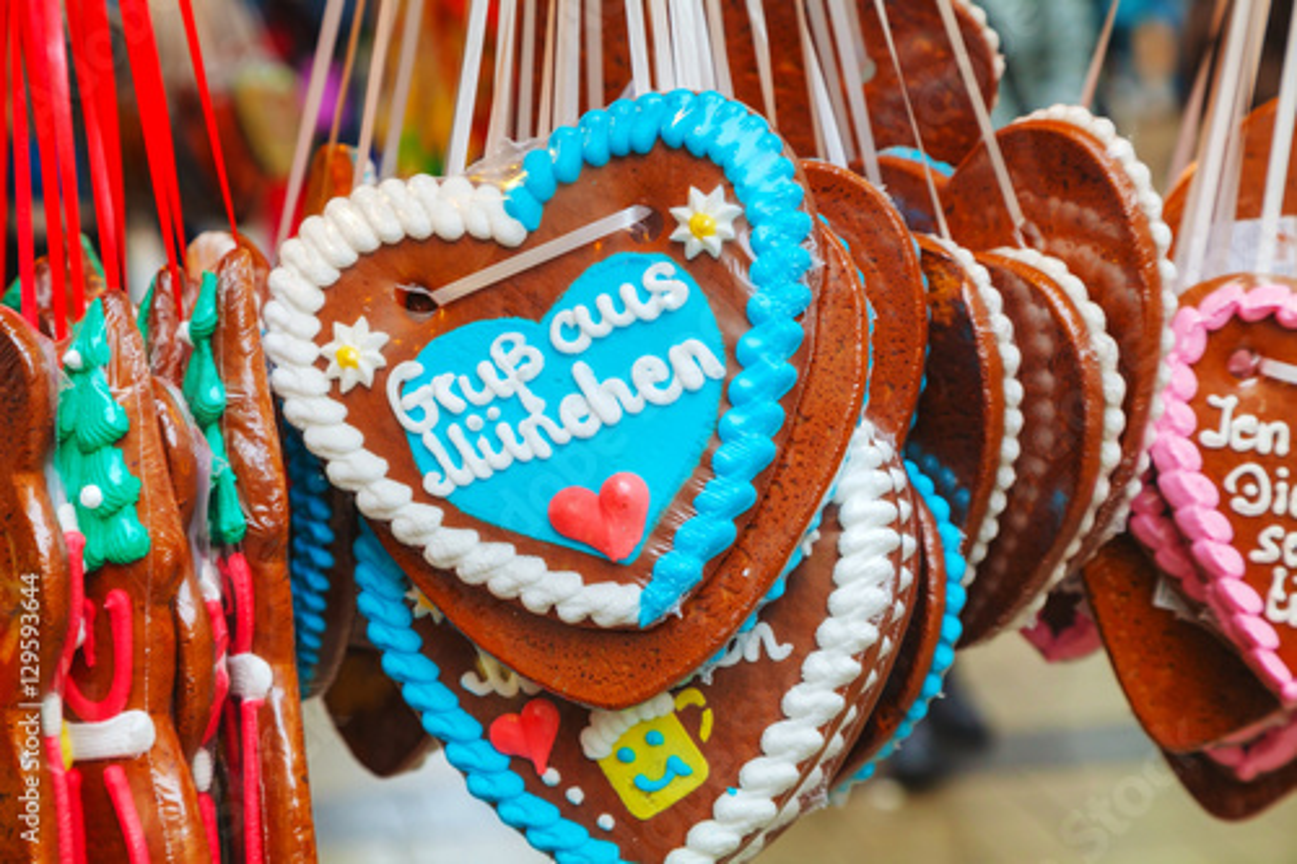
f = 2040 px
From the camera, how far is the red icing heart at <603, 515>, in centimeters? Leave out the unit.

57.3

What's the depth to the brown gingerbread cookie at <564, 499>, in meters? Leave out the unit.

0.577

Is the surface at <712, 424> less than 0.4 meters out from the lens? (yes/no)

no

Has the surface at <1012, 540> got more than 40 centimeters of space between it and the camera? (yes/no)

yes

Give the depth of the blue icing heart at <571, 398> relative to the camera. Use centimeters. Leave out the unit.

57.7

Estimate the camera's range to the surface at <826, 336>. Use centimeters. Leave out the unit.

57.4

